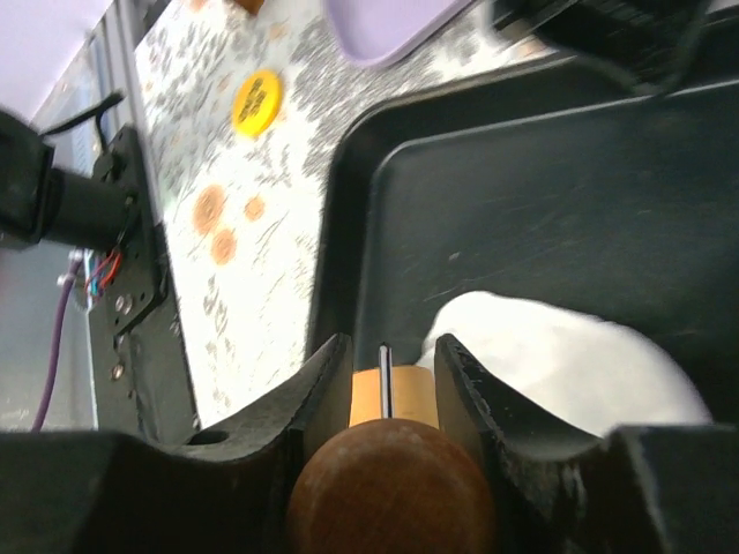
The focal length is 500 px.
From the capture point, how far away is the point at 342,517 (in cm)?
6.8

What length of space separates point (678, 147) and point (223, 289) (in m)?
0.286

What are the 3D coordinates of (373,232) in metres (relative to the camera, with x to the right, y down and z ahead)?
(0.003, -0.025, 0.282)

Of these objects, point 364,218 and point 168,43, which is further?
point 168,43

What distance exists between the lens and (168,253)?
1.351 feet

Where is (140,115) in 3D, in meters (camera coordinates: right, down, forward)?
(-0.221, -0.156, 0.494)

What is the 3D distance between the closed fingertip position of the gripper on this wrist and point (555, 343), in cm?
8.7

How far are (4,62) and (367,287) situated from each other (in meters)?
0.616

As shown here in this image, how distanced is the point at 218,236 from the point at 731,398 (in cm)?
32.4

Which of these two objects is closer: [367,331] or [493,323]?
[493,323]

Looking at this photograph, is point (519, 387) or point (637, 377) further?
point (519, 387)

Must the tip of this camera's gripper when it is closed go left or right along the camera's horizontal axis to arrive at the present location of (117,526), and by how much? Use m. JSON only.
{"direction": "left", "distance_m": 0.024}

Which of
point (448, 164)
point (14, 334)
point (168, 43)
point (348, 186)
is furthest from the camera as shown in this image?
point (14, 334)

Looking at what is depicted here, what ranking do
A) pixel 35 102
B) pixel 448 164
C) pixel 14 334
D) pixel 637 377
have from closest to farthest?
pixel 637 377
pixel 448 164
pixel 14 334
pixel 35 102

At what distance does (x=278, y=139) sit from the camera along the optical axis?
1.155 ft

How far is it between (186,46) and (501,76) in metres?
0.352

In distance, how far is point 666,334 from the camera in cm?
18.2

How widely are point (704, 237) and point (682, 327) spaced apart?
0.035m

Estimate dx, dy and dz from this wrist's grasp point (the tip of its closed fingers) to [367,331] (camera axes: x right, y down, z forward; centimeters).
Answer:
(-0.8, 1.0, 12.2)

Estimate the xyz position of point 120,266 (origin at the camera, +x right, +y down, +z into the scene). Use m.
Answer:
(-0.212, -0.009, 0.437)

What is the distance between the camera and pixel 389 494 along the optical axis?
68 mm

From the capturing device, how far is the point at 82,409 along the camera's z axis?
445 mm

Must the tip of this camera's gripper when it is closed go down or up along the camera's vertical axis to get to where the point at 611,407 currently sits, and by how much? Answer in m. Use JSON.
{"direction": "down", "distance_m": 0.029}

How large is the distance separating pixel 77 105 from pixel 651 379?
657 mm

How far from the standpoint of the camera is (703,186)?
184 mm

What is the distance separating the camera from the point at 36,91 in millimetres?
666

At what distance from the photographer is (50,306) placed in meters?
0.532
